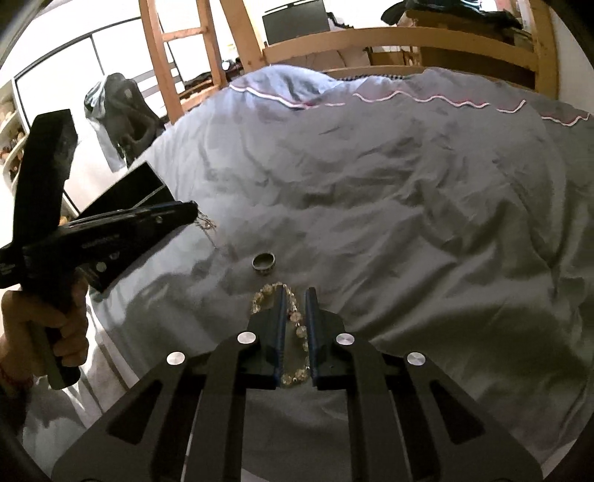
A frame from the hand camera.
The surface at column 171, row 91 is at a depth of 20 inches.
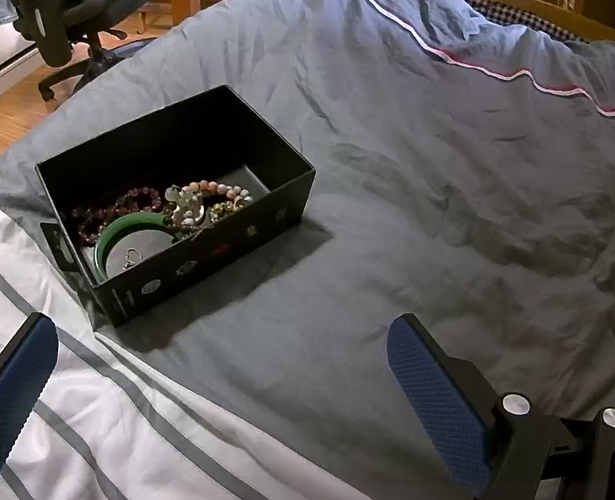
The surface at column 548, row 181 is at a depth of 13 inches.
